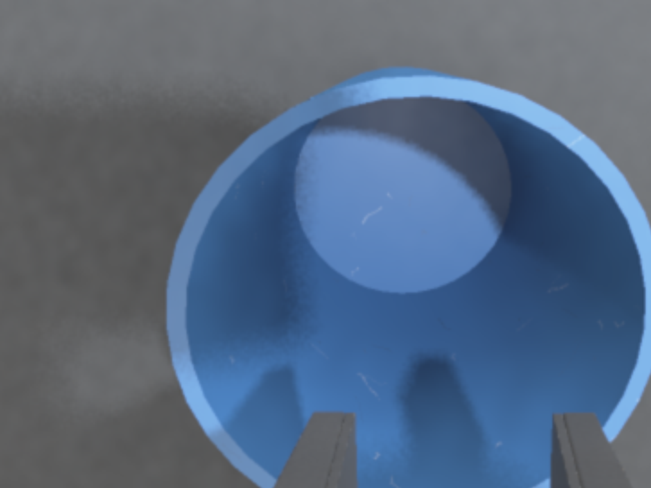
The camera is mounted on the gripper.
the cup at pixel 415,293 range from camera:
25 cm
estimated depth of pixel 492,26:
23 cm
foreground pick, pixel 384,481 vs pixel 472,341:
pixel 384,481
